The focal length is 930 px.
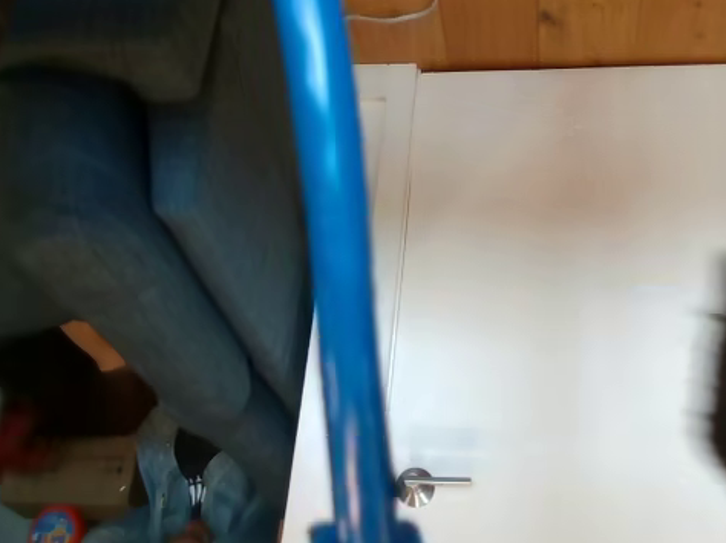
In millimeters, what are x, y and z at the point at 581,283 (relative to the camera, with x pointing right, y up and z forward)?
(438, -24, 1885)

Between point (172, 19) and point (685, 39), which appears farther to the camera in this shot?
point (685, 39)

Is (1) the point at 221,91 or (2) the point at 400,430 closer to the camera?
(1) the point at 221,91

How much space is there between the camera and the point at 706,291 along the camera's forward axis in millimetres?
1837

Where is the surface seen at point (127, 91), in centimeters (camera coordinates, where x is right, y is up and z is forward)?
(-32.2, 24.8, 127.5)

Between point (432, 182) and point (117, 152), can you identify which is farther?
point (432, 182)

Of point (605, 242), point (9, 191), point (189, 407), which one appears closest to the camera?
point (9, 191)

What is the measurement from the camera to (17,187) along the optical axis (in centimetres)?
113.8

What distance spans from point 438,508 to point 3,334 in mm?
990

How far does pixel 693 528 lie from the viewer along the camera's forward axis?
5.337 feet

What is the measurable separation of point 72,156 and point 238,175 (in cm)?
30.9

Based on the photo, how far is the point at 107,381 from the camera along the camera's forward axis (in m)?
3.508

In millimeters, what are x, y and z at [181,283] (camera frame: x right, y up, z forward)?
(-256, -17, 1315)

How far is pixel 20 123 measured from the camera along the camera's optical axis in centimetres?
119.2

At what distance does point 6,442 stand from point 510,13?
2.615 meters

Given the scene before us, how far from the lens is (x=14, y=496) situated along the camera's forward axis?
13.731 ft

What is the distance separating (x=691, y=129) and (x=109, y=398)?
2.413m

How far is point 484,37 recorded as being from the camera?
2104mm

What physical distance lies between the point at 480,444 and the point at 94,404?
225.0 centimetres

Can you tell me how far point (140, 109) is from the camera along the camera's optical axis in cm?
129.4

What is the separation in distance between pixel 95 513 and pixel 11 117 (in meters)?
3.269

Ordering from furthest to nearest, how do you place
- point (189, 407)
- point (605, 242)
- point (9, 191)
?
1. point (605, 242)
2. point (189, 407)
3. point (9, 191)

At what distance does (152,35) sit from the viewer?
47.07 inches
